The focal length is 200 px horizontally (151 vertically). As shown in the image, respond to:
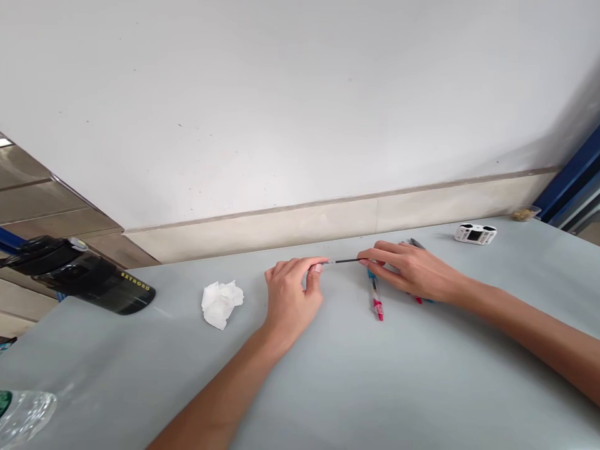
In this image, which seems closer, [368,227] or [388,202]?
[388,202]

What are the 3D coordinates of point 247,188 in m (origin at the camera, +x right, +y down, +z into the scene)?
(-0.106, -0.099, 0.401)

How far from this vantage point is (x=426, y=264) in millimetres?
273

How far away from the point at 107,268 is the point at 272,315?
0.315 m

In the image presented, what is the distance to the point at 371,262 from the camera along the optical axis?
320mm

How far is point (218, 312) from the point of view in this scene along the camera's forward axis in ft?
1.096

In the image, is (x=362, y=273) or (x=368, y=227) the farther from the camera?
(x=368, y=227)

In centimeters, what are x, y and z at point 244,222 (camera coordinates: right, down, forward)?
(-12.9, -0.7, 45.5)

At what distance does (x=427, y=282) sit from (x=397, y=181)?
25.5cm

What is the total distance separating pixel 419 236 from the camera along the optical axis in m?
0.433

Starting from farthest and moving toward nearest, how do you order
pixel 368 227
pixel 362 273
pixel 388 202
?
1. pixel 368 227
2. pixel 388 202
3. pixel 362 273

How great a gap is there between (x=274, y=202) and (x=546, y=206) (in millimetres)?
565

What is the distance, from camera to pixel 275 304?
277 millimetres

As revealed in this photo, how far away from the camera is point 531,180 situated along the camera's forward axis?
0.399 m

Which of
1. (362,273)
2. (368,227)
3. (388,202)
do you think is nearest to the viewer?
(362,273)

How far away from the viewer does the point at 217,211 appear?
44.0 centimetres

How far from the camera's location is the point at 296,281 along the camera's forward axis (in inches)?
11.11

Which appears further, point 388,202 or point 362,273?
point 388,202

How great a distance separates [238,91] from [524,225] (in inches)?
25.04

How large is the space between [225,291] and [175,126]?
38.7cm

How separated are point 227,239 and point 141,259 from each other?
619 mm

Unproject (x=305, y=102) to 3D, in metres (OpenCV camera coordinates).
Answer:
(0.008, -0.257, 0.312)

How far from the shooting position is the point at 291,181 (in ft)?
1.276
